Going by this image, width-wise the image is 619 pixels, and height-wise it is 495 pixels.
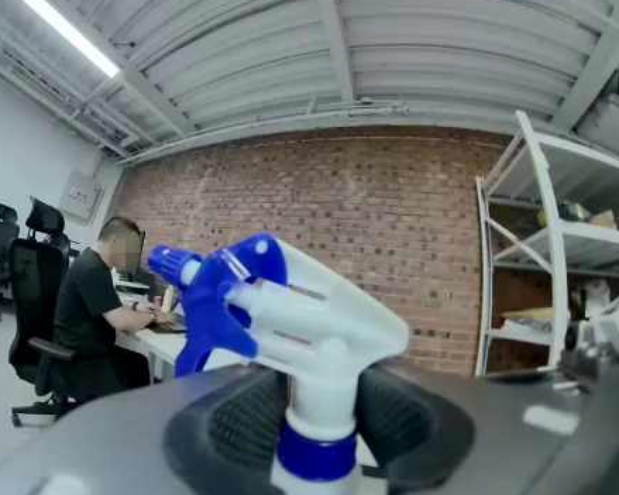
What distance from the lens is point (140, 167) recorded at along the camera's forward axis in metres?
2.451

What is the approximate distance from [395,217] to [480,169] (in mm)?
775

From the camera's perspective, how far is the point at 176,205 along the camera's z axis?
76.66 inches

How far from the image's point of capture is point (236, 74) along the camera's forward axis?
1577 millimetres

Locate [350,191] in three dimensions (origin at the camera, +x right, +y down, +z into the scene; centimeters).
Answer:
(29.0, -40.2, 147.2)

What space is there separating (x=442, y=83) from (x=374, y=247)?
5.007 feet

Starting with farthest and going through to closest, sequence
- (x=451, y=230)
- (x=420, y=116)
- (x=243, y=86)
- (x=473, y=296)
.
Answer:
(x=243, y=86), (x=420, y=116), (x=451, y=230), (x=473, y=296)

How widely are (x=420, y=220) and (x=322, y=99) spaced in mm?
1435

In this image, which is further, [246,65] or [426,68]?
[246,65]

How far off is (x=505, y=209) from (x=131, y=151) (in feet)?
14.599

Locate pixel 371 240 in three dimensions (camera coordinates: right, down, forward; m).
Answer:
(0.398, -0.046, 1.336)

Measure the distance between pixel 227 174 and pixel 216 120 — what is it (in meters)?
0.941

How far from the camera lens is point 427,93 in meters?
1.475

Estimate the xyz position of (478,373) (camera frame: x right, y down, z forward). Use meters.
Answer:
(0.988, 0.730, 0.936)

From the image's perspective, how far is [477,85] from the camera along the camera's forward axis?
1237 millimetres

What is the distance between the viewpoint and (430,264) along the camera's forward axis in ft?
3.932

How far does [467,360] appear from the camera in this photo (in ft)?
3.255

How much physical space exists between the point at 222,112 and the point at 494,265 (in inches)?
111.94

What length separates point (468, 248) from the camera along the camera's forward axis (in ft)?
3.794

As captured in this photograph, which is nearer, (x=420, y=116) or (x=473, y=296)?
(x=473, y=296)

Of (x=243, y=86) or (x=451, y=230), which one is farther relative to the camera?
(x=243, y=86)

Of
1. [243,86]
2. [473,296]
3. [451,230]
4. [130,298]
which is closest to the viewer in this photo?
[473,296]

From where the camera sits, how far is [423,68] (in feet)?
4.168
